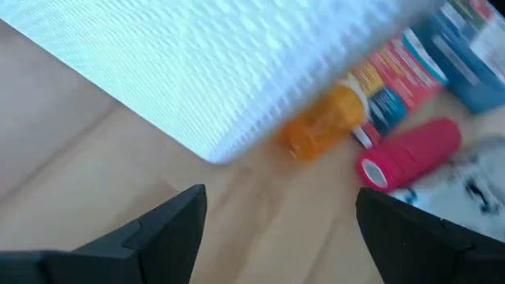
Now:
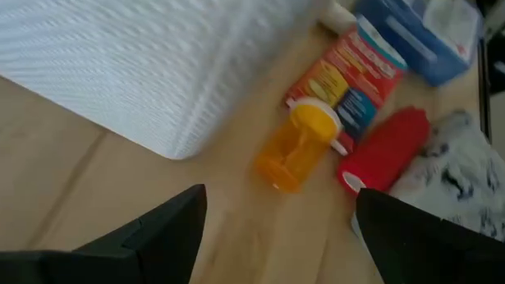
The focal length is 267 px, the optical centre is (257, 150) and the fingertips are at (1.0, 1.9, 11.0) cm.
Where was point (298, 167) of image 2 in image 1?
[320, 137]
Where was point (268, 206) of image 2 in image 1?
[283, 171]
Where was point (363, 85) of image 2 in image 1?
[398, 87]
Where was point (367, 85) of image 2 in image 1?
[402, 88]
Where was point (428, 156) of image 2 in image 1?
[455, 165]
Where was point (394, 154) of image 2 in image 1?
[419, 154]
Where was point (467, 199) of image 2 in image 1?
[492, 214]
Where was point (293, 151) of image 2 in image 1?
[318, 122]
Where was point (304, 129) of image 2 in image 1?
[332, 107]
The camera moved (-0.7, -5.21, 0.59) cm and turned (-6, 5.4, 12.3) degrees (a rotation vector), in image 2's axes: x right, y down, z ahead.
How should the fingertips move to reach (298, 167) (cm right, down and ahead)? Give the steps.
Match in image 1: (320, 137)
Lens distortion: small
Without the rotation = (320, 137) rotated by (6, -5.4, -12.3) degrees = (288, 99)
Disparity in y = 99 - 167 = -68 px
Pixels from centre = 99 - 150 = -51 px
Depth = (focal length * move down - pixels from centre * move ahead) / disparity = (267 * (-5.21) - (-51) * 0.59) / (-68) = (-1391.07 - (-30.09)) / (-68) = -1360.98 / (-68) = 20.0 cm
Right of the camera = (x - centre x) * depth / focal length = (298 - 257) * 20.0 / 267 = 3.1 cm
Down from the camera = (y - centre y) * depth / focal length = (167 - 150) * 20.0 / 267 = 1.3 cm
From the fingertips = (right, down, depth) - fingertips = (3.1, 1.3, 20.0) - (1.0, 1.9, 11.0) = (2.1, -0.6, 9.0) cm
Between the fingers? no
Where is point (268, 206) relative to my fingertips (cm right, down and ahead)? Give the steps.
Match in image 1: (283, 171)
Lens distortion: small
Without the rotation = (283, 171) rotated by (6, -5.4, -12.3) degrees = (259, 140)
Disparity in y = 140 - 206 = -66 px
Pixels from centre = 140 - 150 = -10 px
Depth = (focal length * move down - pixels from centre * move ahead) / disparity = (267 * (-5.21) - (-10) * 0.59) / (-66) = (-1391.07 - (-5.9)) / (-66) = -1385.17 / (-66) = 21.0 cm
Right of the camera = (x - centre x) * depth / focal length = (268 - 257) * 21.0 / 267 = 0.9 cm
Down from the camera = (y - centre y) * depth / focal length = (206 - 150) * 21.0 / 267 = 4.4 cm
From the fingertips = (right, down, depth) - fingertips = (0.9, 4.4, 21.0) - (1.0, 1.9, 11.0) = (-0.1, 2.5, 10.0) cm
Between the fingers? no
